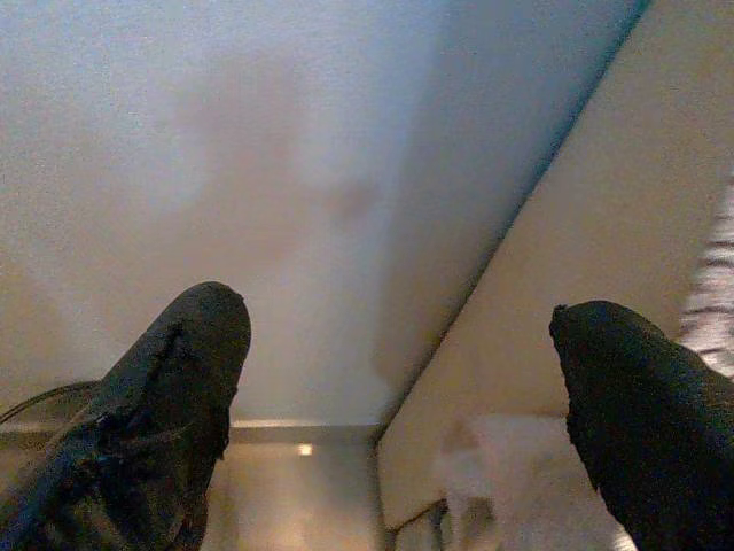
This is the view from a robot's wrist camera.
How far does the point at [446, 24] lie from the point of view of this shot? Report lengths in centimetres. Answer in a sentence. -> From where the picture was taken, the point at [446, 24] is about 21.9 centimetres away.
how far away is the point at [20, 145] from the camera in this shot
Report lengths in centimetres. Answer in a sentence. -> From where the picture was taken, the point at [20, 145] is about 25.5 centimetres away.
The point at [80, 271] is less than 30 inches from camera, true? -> Yes
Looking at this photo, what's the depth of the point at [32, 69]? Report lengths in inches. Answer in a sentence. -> The camera is separated from the point at [32, 69] by 8.7 inches.
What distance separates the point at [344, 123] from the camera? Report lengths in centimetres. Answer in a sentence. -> The point at [344, 123] has a depth from the camera of 25.9 centimetres.
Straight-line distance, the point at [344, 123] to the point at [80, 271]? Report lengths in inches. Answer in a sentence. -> The segment joining the point at [344, 123] and the point at [80, 271] has a length of 9.2 inches.
